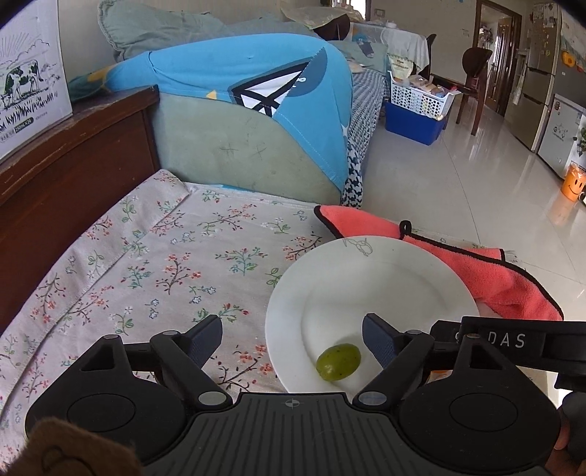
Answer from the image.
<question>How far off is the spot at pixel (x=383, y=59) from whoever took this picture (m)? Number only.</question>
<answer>1.323</answer>
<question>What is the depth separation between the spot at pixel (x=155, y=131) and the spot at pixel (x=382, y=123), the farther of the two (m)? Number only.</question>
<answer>1.253</answer>
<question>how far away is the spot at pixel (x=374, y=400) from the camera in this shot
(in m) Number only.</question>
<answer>0.060</answer>
